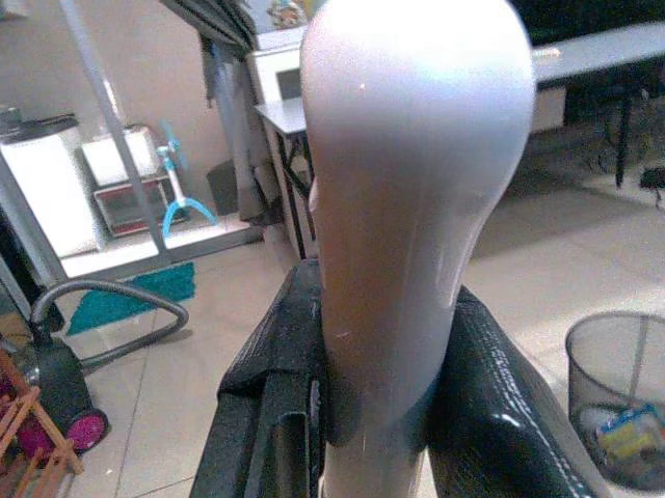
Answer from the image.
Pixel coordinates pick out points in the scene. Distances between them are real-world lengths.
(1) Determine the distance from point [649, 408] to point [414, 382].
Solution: 85.8 centimetres
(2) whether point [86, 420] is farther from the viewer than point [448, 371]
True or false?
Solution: true
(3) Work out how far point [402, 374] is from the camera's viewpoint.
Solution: 6.2 centimetres
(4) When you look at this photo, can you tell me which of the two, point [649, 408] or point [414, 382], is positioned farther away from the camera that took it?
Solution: point [649, 408]
